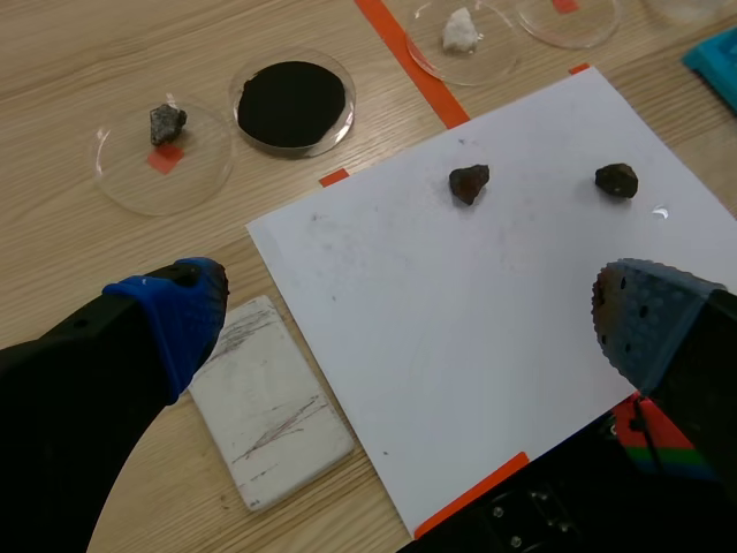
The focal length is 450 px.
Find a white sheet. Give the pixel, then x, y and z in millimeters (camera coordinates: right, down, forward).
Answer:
[484,300], at (70, 10, 286)

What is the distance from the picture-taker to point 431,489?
0.809 ft

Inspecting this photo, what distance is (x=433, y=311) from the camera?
11.09 inches

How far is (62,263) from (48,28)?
7.87 inches

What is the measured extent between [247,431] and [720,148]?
0.389 m

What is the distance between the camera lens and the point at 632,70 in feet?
1.183

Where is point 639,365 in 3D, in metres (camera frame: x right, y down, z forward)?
(0.056, 0.017, 0.094)

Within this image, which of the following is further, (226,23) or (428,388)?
(226,23)

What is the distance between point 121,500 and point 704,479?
308 millimetres

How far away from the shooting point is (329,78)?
0.336 meters

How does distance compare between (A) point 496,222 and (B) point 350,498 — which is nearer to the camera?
(B) point 350,498

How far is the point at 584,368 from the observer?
0.275 m

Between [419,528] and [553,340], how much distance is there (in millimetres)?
135

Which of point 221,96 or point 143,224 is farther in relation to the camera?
point 221,96

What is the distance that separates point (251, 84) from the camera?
0.332m

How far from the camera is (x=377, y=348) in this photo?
27.2 cm

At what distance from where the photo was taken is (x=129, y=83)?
0.328 meters

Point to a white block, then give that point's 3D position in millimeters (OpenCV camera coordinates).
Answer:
(271, 403), at (-55, 65, 247)

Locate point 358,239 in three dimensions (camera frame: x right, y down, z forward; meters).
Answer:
(-0.009, -0.030, 0.296)
